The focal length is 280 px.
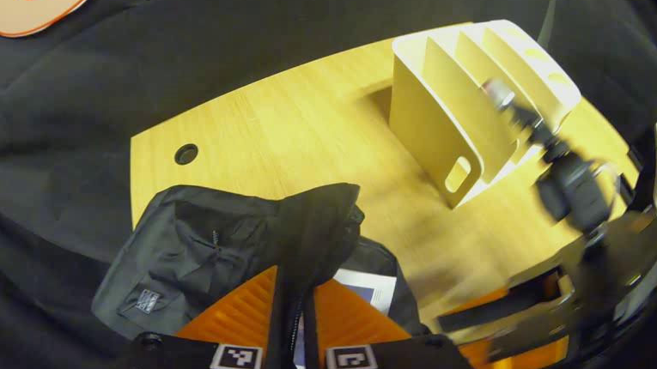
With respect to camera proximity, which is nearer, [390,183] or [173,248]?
[173,248]

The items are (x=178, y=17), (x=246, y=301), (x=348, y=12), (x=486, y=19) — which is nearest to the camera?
(x=246, y=301)

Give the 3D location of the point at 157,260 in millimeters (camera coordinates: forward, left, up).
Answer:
(346, 254, -139)

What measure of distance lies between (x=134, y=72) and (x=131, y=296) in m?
0.484

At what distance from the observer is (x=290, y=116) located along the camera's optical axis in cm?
57.3

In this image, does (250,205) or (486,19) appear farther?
(486,19)

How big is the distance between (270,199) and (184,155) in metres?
0.259

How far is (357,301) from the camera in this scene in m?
0.112

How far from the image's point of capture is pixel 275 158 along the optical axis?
524 millimetres

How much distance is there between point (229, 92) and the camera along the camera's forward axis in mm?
616

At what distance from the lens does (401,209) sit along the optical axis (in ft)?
1.515

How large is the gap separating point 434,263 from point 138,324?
1.526 feet

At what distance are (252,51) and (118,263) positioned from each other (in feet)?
1.814

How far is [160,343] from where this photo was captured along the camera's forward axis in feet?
0.204

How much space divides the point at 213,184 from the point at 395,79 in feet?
1.325

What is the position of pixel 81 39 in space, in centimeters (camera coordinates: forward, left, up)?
(27.1, 43.5, 29.2)

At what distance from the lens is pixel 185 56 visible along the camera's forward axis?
1.467 ft

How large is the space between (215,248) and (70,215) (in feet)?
1.771

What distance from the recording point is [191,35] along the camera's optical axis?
1.343 feet

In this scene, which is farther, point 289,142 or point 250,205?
point 289,142

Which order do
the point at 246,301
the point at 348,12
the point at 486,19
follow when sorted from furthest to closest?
the point at 486,19, the point at 348,12, the point at 246,301

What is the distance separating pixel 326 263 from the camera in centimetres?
13.8

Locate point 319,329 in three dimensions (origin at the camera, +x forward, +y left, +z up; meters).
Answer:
(0.090, 0.001, -0.062)
